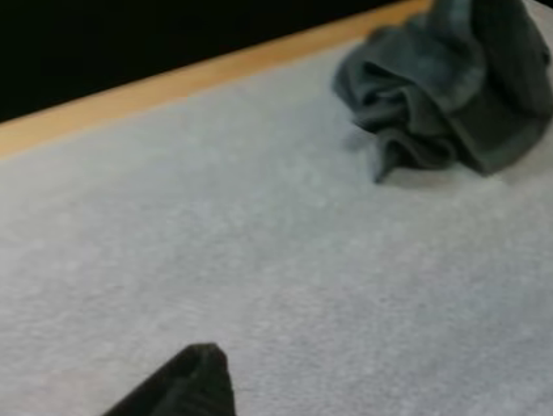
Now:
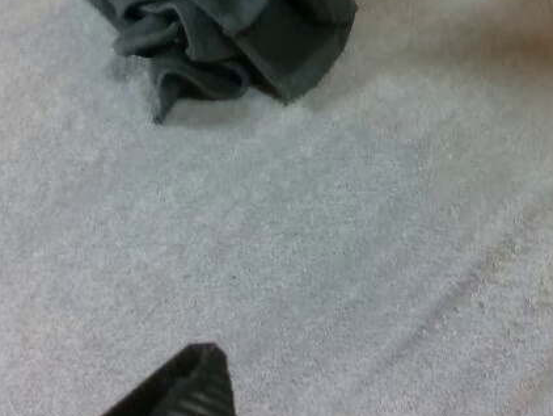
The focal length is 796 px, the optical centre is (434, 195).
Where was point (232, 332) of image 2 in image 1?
[415, 349]
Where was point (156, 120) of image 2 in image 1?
[376, 181]
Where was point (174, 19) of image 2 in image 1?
[402, 99]
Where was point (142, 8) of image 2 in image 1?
[378, 94]
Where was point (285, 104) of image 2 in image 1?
[484, 176]
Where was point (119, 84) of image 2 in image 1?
[351, 154]
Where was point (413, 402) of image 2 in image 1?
out of view
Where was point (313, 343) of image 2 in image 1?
[486, 368]
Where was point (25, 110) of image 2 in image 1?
[276, 167]
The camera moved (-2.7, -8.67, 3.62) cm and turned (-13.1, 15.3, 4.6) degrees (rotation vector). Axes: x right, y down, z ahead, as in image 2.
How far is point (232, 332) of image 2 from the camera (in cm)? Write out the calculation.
In image 1: (415, 349)
Lens distortion: small
Corrected for the turn = (415, 349) rotated by (13.1, -15.3, -4.6) degrees = (203, 177)
Parallax in y = 177 − 332 = -155 px
Pixels from centre = 177 − 195 = -18 px
Depth = (focal length × move down − pixels from centre × move ahead) / parallax = (796 × (-8.67) − (-18) × 3.62) / (-155) = (-6901.32 − (-65.16)) / (-155) = -6836.16 / (-155) = 44.1 cm
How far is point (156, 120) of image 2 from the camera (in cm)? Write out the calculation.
In image 1: (376, 181)
Lens distortion: small
Corrected for the turn = (376, 181) rotated by (13.1, -15.3, -4.6) degrees = (138, 2)
Parallax in y = 2 − 120 = -118 px
Pixels from centre = 2 − 195 = -193 px
Depth = (focal length × move down − pixels from centre × move ahead) / parallax = (796 × (-8.67) − (-193) × 3.62) / (-118) = (-6901.32 − (-698.66)) / (-118) = -6202.66 / (-118) = 52.6 cm
